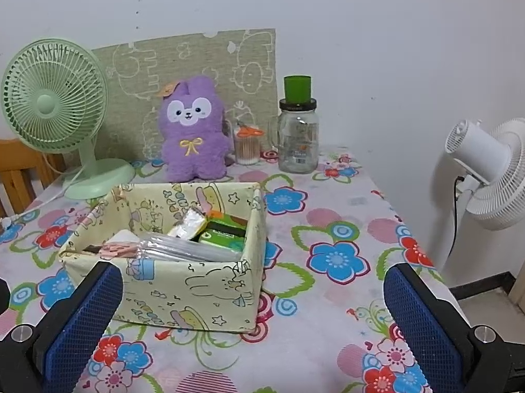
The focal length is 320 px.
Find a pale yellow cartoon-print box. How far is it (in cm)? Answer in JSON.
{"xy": [187, 295], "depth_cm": 26.6}
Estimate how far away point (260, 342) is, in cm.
28.2
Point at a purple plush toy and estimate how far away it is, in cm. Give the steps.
Position in the image: (195, 144)
Opposite edges: (160, 131), (222, 126)
Size in pixels = sqrt((222 - 160)^2 + (131 - 126)^2) = 62 px
Real size ≈ 12.4 cm
Depth = focal length * real size / size in pixels = 320 * 12.4 / 62 = 64.0 cm
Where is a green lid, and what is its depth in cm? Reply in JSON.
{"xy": [296, 85], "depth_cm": 55.9}
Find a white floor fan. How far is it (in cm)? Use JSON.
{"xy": [506, 162], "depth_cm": 55.5}
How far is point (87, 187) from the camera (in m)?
0.583
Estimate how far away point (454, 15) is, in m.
0.605
